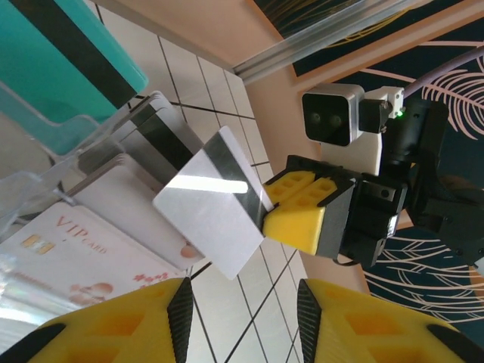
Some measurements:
### If you swept your eyes up from the bottom edge of the picture, which of the teal card at [64, 53] or the white card at [212, 208] would you come to first?
1. the teal card 2. the white card
2

### Trimming the image upward from its lower edge, which of the teal card at [64, 53] or the white card at [212, 208] is the first to be trimmed off?
1. the white card 2. the teal card
1

### Would sliding the teal card at [64, 53] a little leftward in the image bring it nearer to the white card at [212, 208]?
1. yes 2. no
2

